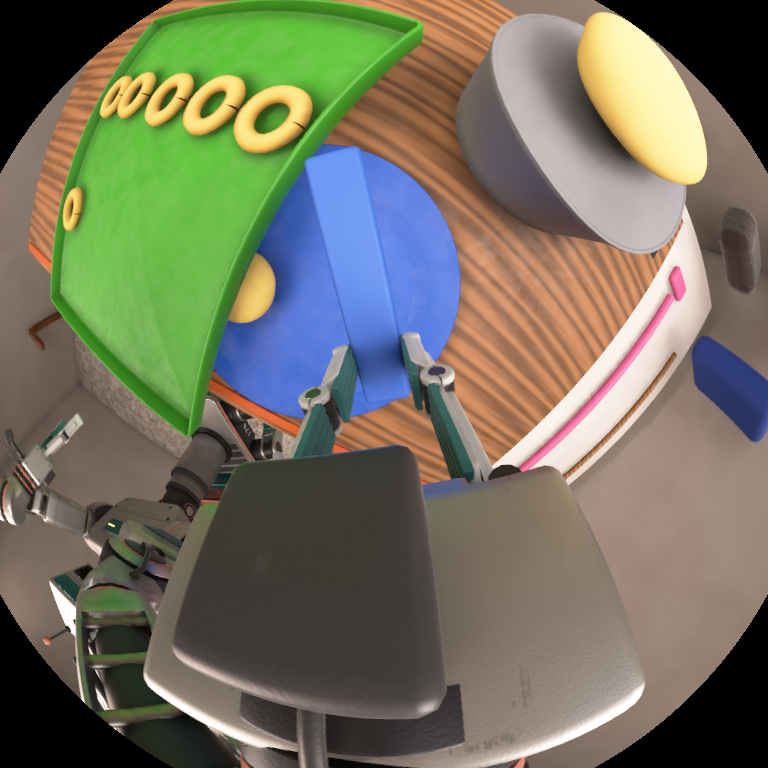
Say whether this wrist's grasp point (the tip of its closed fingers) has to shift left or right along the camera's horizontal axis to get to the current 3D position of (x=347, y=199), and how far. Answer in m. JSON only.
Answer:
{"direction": "left", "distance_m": 0.018}

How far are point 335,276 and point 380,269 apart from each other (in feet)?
0.092

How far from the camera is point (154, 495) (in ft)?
4.562

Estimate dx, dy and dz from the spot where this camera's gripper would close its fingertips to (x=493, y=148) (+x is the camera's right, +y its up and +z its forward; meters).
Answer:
(0.144, 0.290, 0.049)

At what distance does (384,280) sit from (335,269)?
0.102 feet

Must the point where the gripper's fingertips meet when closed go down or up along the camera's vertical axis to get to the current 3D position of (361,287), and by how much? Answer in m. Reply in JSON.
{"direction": "up", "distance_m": 0.048}

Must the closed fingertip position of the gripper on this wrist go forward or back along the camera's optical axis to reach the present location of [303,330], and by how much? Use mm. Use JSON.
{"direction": "forward", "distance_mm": 299}

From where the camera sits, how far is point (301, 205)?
1.157ft

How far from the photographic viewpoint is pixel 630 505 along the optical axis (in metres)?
0.697

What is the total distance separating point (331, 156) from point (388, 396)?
0.170 m

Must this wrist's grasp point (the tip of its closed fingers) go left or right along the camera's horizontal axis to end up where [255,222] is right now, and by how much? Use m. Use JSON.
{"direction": "left", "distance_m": 0.161}

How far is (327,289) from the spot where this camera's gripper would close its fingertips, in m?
0.317

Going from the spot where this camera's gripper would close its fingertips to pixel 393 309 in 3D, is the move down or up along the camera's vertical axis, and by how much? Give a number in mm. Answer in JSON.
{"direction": "up", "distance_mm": 36}

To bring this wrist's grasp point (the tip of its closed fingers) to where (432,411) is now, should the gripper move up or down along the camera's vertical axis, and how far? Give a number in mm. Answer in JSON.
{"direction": "down", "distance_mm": 24}

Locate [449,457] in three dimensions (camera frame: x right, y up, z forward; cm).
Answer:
(2.4, -2.7, 9.3)

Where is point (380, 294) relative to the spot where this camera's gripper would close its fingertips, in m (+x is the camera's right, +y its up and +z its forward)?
(0.001, 0.044, -0.014)

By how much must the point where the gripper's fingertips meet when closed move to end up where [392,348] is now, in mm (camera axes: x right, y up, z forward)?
(9, 12, 5)

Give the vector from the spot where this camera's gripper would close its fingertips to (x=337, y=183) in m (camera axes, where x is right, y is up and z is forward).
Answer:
(-0.024, 0.105, -0.051)

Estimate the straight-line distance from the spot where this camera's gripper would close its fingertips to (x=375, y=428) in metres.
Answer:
0.447

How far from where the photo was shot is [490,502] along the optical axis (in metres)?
0.046
